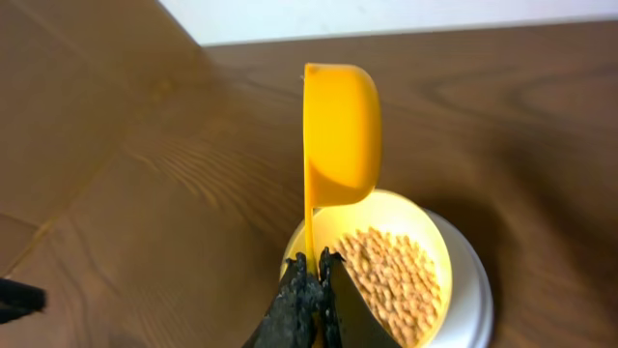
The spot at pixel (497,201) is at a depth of 10.5 inches.
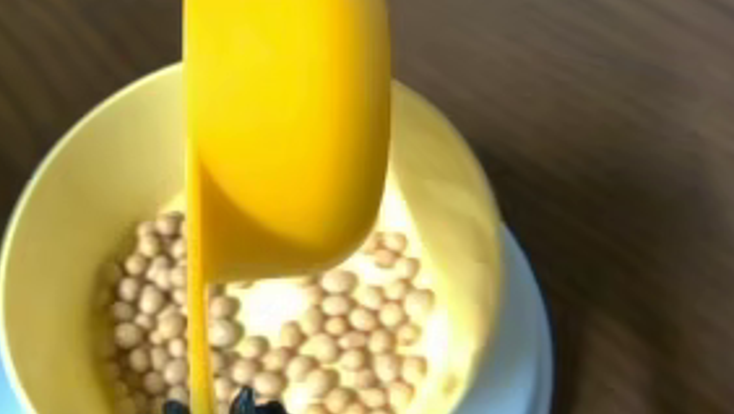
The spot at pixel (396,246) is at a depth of 9.4 inches.
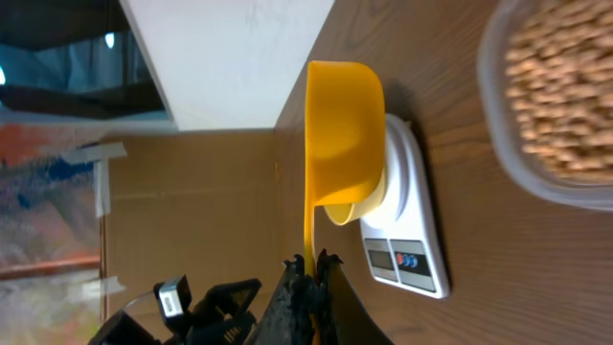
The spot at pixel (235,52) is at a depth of 27.2 inches.
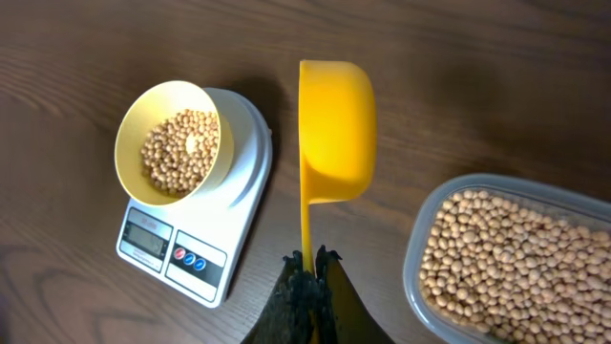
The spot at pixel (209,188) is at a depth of 11.2 inches.
